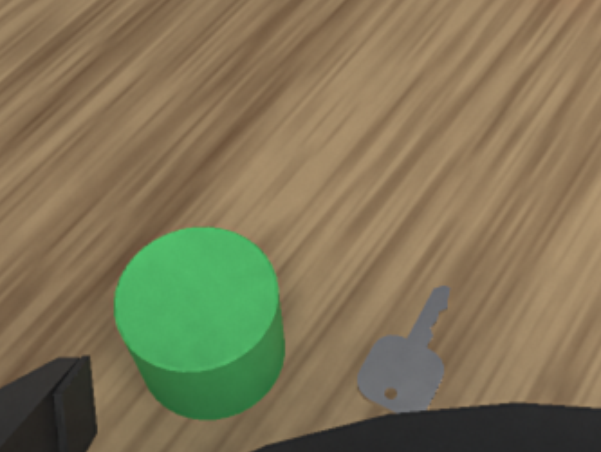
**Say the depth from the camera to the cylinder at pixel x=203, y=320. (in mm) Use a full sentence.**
The cylinder at pixel x=203, y=320 lies at roughly 229 millimeters from the camera.

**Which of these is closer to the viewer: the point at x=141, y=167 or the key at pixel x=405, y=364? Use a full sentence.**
Of the point at x=141, y=167 and the key at pixel x=405, y=364, the camera is closer to the key at pixel x=405, y=364.

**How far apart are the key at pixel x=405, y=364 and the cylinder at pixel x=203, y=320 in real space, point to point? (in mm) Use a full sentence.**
The straight-line distance between the key at pixel x=405, y=364 and the cylinder at pixel x=203, y=320 is 70 millimeters.

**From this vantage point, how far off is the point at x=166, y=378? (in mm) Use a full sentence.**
Along the camera's viewing axis, the point at x=166, y=378 is 229 millimeters out.

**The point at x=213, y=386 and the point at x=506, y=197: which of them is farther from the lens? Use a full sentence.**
Of the two, the point at x=213, y=386 and the point at x=506, y=197, the farther is the point at x=506, y=197.

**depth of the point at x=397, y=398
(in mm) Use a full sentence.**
The distance between the lens and the point at x=397, y=398 is 252 millimeters.

